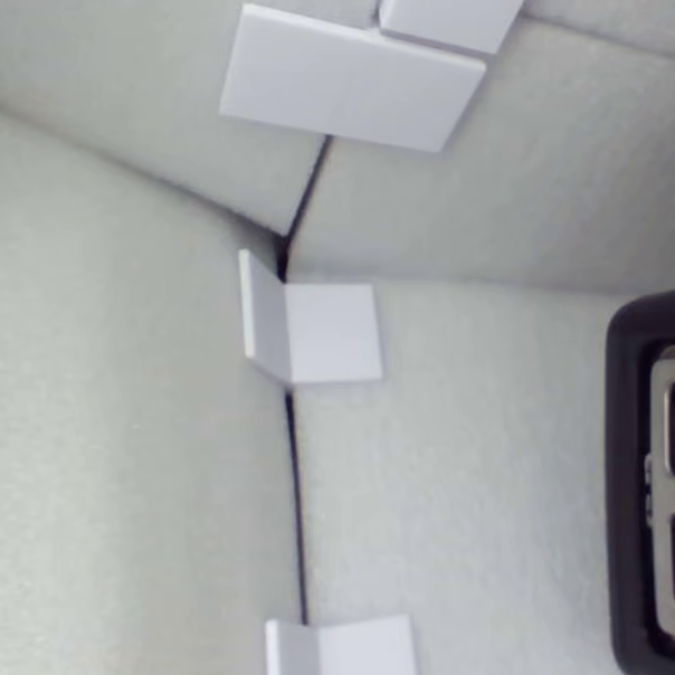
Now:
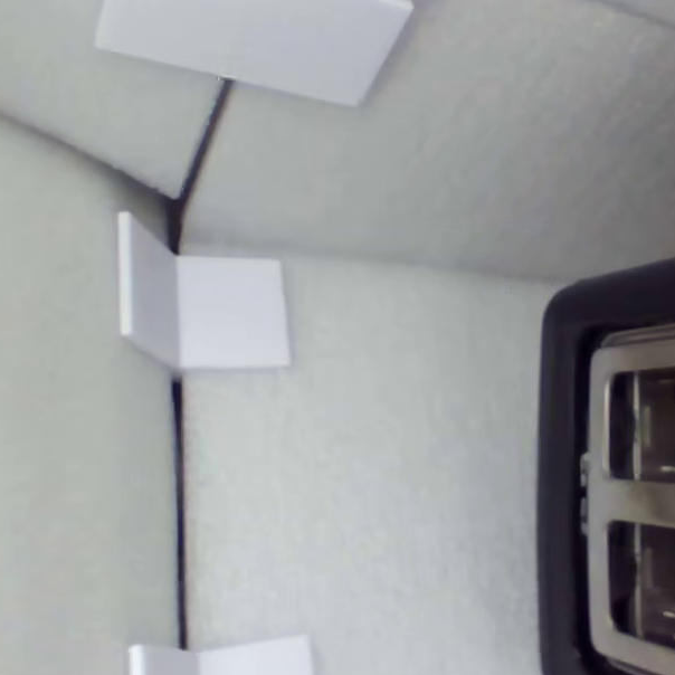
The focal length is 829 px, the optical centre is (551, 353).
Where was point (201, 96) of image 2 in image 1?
[307, 150]
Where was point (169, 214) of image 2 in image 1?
[278, 248]
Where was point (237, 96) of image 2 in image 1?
[336, 148]
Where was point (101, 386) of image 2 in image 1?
[232, 401]
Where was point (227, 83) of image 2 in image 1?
[328, 138]
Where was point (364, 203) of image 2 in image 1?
[445, 233]
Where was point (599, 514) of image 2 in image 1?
[662, 509]
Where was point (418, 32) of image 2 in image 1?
[491, 88]
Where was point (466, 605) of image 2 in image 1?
[544, 591]
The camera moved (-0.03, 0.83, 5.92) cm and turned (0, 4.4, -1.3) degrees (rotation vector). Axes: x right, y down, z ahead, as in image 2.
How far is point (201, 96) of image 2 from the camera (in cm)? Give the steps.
Match in image 1: (307, 150)
Lens distortion: small
With the camera's turn undone = (307, 150) rotated by (0, -4.4, 1.3) degrees = (241, 138)
Disparity in y = 138 − 96 = 42 px
Pixels from centre = 138 − 353 = -215 px
Depth = (focal length × move down − pixels from centre × move ahead) ÷ disparity = (829 × 0.83 − (-215) × 5.92) ÷ 42 = (688.07 − (-1272.8)) ÷ 42 = 1960.87 ÷ 42 = 46.7 cm
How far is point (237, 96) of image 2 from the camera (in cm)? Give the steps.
Match in image 1: (336, 148)
Lens distortion: small
With the camera's turn undone = (336, 148) rotated by (0, -4.4, 1.3) degrees = (271, 138)
Disparity in y = 138 − 96 = 42 px
Pixels from centre = 138 − 353 = -215 px
Depth = (focal length × move down − pixels from centre × move ahead) ÷ disparity = (829 × 0.83 − (-215) × 5.92) ÷ 42 = (688.07 − (-1272.8)) ÷ 42 = 1960.87 ÷ 42 = 46.7 cm
